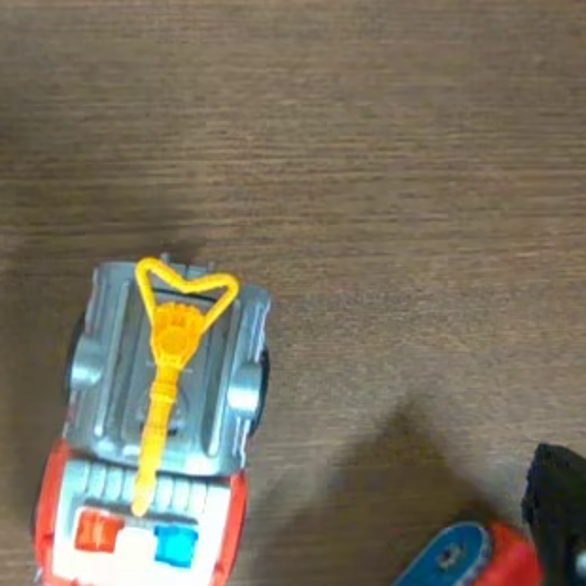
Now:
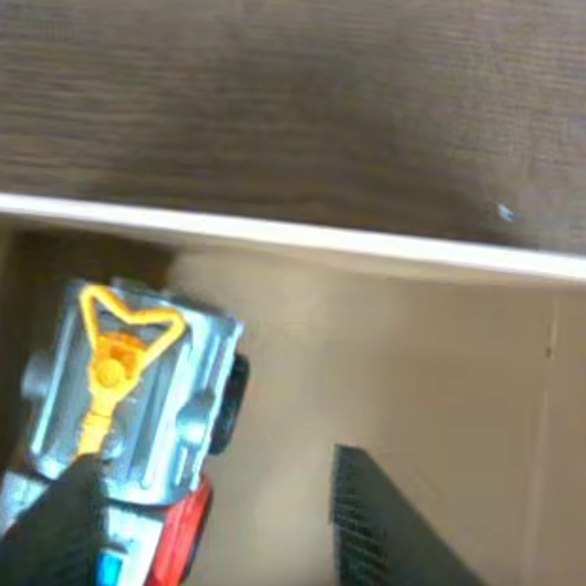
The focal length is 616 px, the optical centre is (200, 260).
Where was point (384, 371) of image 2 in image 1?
out of view
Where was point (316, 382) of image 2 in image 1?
out of view
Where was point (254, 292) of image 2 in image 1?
out of view
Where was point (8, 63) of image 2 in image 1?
out of view
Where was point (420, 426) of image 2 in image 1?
out of view
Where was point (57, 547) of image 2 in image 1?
on the gripper
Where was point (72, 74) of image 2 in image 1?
out of view
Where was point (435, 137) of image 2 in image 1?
out of view
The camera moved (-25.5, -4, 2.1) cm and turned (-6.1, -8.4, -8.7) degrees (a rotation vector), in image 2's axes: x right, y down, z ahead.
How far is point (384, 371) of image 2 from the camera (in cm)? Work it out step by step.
In image 1: out of view, so can't triangulate
Depth by eye ≈ 21.4 cm
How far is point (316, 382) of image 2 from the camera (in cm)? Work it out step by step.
In image 1: out of view, so can't triangulate
Depth by eye ≈ 21.5 cm
